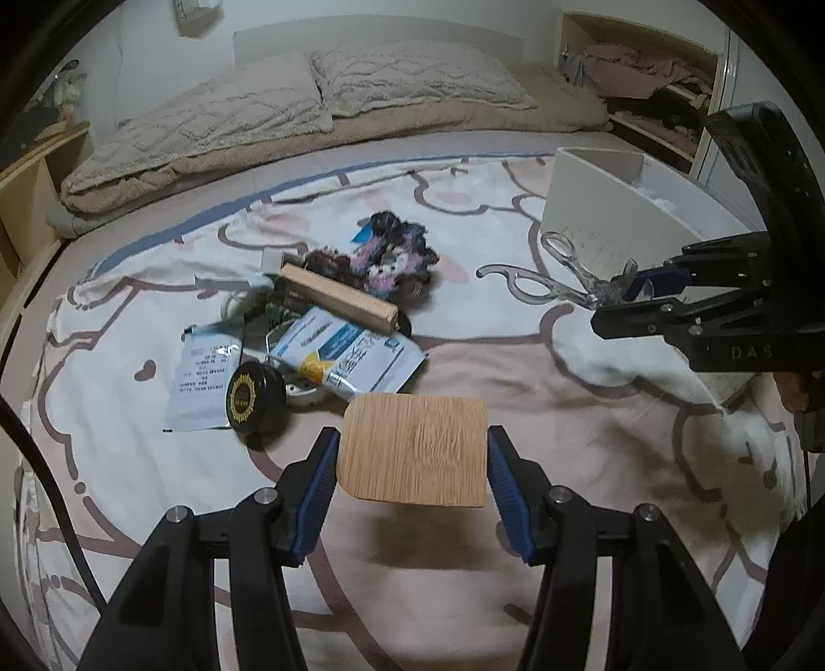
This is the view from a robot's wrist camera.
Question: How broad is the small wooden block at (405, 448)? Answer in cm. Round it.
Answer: Something like 5 centimeters.

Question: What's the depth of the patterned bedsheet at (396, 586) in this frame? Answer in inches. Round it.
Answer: Looks like 5 inches.

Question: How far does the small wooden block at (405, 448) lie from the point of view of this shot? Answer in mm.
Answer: Looks like 110 millimeters.

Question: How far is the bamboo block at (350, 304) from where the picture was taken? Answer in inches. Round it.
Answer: Roughly 8 inches.

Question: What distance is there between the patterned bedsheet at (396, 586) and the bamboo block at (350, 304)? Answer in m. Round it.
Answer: Around 0.18 meters.

